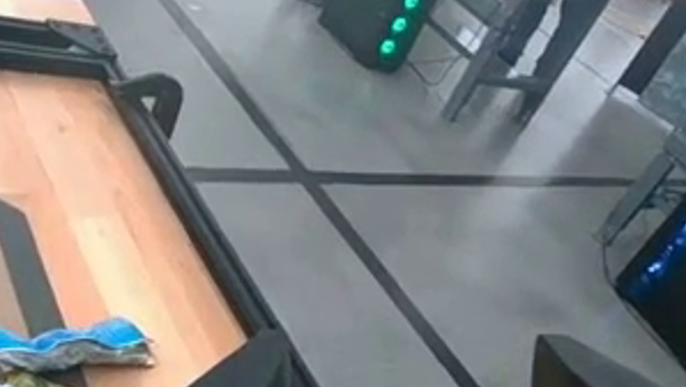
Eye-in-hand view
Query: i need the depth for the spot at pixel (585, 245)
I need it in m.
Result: 3.32
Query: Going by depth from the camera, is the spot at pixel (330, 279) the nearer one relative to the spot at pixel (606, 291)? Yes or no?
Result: yes
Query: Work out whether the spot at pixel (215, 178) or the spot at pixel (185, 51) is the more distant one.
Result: spot at pixel (185, 51)
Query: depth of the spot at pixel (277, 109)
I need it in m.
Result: 3.07
